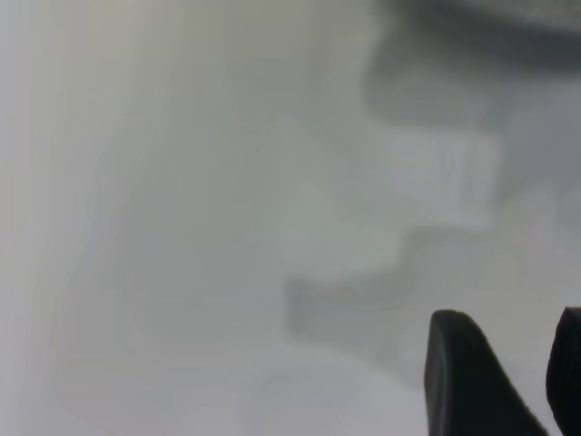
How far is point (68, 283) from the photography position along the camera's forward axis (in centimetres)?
23.4

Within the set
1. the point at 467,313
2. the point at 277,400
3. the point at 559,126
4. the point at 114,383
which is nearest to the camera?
the point at 559,126

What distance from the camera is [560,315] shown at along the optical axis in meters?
0.178

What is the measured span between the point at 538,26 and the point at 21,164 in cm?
19.6

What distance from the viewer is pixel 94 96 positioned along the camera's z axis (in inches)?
8.21

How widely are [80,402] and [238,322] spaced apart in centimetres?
9.1

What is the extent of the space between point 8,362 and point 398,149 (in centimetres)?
20.0

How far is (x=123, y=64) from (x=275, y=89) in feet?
0.194

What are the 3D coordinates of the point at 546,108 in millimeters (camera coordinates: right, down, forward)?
(72, -34, 163)

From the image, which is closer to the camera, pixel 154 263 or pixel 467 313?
pixel 467 313

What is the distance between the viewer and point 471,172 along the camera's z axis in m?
0.174

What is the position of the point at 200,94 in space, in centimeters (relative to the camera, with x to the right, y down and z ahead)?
(-3.4, -4.6, 19.5)

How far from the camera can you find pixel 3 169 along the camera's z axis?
23.0cm

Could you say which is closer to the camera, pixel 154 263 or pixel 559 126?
pixel 559 126

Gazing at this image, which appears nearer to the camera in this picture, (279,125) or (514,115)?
(514,115)

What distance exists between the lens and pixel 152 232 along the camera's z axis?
8.47 inches

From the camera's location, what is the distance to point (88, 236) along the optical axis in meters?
0.225

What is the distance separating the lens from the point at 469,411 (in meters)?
0.086

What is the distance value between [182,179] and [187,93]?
3.1cm

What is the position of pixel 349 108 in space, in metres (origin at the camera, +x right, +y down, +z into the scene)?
(0.017, -0.038, 0.180)

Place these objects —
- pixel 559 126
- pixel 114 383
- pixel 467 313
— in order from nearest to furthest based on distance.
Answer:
pixel 559 126, pixel 467 313, pixel 114 383

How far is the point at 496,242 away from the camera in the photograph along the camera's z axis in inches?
6.98
